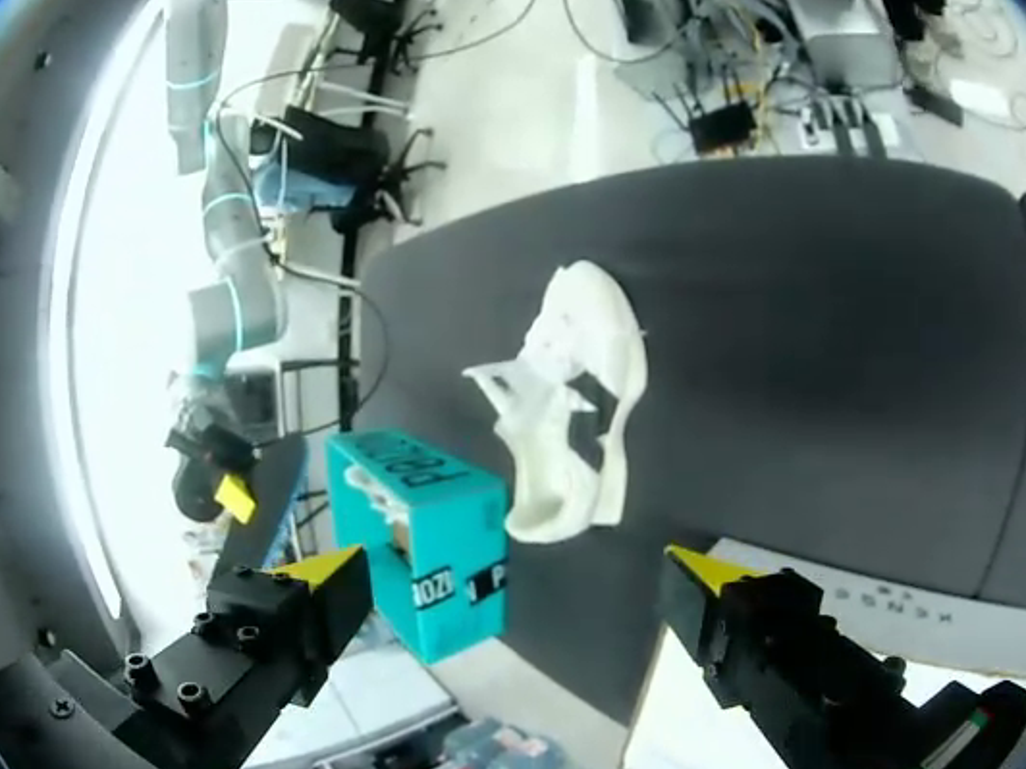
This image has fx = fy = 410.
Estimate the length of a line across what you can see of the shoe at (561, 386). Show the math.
Physical span ~ 23.8 cm
Opposite edges: (541, 308), (598, 524)
Apparent span = sqrt((598 - 541)**2 + (524 - 308)**2) = 223 px
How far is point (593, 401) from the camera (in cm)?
45.1
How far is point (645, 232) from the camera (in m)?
0.379
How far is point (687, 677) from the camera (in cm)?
26.4
